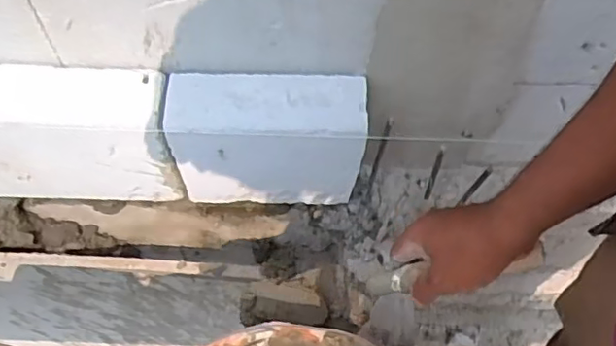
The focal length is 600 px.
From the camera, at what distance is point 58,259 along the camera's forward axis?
840 mm

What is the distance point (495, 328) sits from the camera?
1.25 metres

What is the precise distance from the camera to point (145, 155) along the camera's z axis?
704mm

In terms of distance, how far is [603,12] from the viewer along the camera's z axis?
1.928 feet

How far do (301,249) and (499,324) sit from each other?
1.740 ft

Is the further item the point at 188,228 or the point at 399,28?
the point at 188,228

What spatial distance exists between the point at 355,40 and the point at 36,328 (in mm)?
1192

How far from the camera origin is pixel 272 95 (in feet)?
2.17

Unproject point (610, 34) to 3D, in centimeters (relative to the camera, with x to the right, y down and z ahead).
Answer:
(31.2, -14.3, 61.6)

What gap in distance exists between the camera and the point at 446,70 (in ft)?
2.18

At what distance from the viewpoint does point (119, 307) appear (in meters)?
1.28

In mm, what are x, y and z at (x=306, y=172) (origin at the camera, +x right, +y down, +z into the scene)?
(-2, -1, 728)

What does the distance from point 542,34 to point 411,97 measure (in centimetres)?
15.8

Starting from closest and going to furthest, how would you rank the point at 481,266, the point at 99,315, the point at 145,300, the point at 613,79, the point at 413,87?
the point at 613,79
the point at 481,266
the point at 413,87
the point at 145,300
the point at 99,315

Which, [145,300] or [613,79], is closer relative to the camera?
[613,79]

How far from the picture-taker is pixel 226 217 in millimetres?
875

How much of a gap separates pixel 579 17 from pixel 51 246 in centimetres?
74.5

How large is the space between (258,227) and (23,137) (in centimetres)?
36.1

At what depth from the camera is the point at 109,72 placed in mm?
674

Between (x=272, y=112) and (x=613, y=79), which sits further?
(x=272, y=112)

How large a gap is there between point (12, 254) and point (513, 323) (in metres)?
0.95

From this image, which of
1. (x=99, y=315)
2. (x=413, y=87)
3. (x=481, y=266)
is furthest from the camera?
(x=99, y=315)

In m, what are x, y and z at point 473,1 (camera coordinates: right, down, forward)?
(0.161, -0.167, 0.580)
